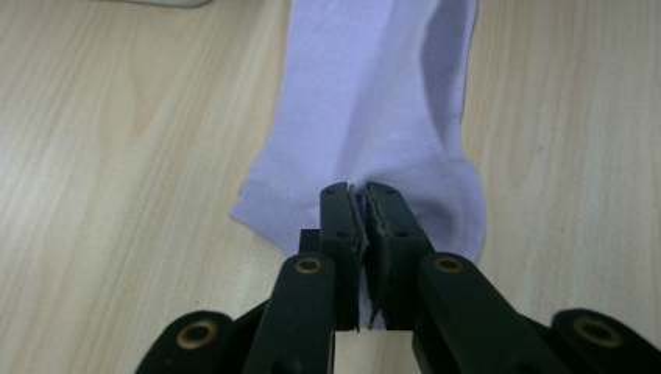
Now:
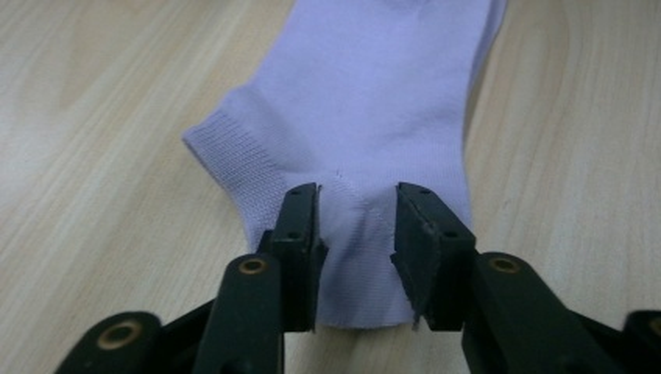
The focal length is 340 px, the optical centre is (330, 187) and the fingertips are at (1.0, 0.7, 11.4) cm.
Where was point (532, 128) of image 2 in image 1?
[553, 79]
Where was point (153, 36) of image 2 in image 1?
[199, 57]
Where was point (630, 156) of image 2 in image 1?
[645, 88]
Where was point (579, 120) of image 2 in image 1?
[594, 65]
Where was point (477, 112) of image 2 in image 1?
[502, 75]
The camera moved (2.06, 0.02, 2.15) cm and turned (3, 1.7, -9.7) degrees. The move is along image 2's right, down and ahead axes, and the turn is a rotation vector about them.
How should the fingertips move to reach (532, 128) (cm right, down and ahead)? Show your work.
In image 1: (553, 79)
Lens distortion: small
Corrected for the turn = (553, 79) rotated by (-3, -1.7, 9.7) degrees = (549, 137)
Parallax in x = 549 - 532 = 17 px
Pixels from centre = 549 - 330 = 219 px
Depth = (focal length × move right - pixels from centre × move ahead) / parallax = (340 × 2.06 - 219 × 2.15) / 17 = (700.4 - 470.85) / 17 = 229.55 / 17 = 13.5 cm
Right of the camera = (x - centre x) × depth / focal length = (532 - 330) × 13.5 / 340 = 8.0 cm
Down from the camera = (y - centre y) × depth / focal length = (128 - 187) × 13.5 / 340 = -2.3 cm
From the fingertips = (right, down, depth) - fingertips = (8.0, -2.3, 13.5) - (1.0, 0.7, 11.4) = (7.0, -3.0, 2.1) cm
If I closed now, would that point be between the fingertips? no
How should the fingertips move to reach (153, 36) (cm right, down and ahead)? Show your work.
In image 1: (199, 57)
Lens distortion: small
Corrected for the turn = (199, 57) rotated by (-3, -1.7, 9.7) degrees = (212, 55)
Parallax in x = 212 - 153 = 59 px
Pixels from centre = 212 - 330 = -118 px
Depth = (focal length × move right - pixels from centre × move ahead) / parallax = (340 × 2.06 - (-118) × 2.15) / 59 = (700.4 - (-253.7)) / 59 = 954.1 / 59 = 16.2 cm
Right of the camera = (x - centre x) × depth / focal length = (153 - 330) × 16.2 / 340 = -8.4 cm
Down from the camera = (y - centre y) × depth / focal length = (36 - 187) × 16.2 / 340 = -7.2 cm
From the fingertips = (right, down, depth) - fingertips = (-8.4, -7.2, 16.2) - (1.0, 0.7, 11.4) = (-9.4, -7.9, 4.8) cm
If I closed now, would that point be between the fingertips? no
